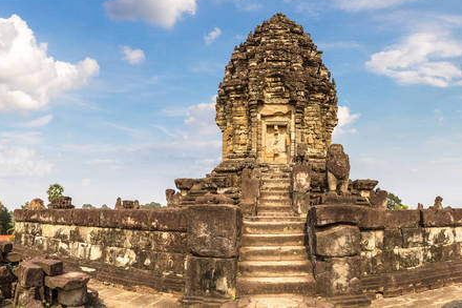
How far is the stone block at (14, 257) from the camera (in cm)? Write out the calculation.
Edges: (5, 257), (22, 257)
Physical size ≈ 29.5 cm
Size in pixels = 22 − 5 = 17 px
Focal length ≈ 340 px
Distance from the camera = focal length × physical size / size in pixels = 340 × 29.5 / 17 = 590.0 cm
